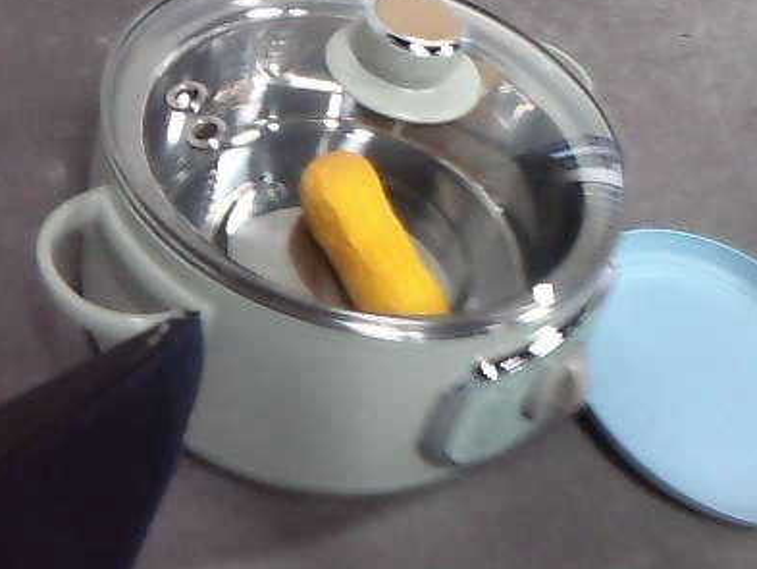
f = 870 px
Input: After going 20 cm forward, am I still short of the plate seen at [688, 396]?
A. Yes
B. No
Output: A
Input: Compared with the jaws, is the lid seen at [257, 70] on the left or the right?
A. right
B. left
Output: B
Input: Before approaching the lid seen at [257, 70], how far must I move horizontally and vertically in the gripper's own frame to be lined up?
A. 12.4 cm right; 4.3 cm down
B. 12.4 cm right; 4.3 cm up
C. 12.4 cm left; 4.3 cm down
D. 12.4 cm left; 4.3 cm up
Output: C
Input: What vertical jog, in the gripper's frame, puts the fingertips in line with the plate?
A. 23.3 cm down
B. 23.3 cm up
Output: A
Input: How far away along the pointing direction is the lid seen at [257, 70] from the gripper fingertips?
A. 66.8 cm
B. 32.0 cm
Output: B
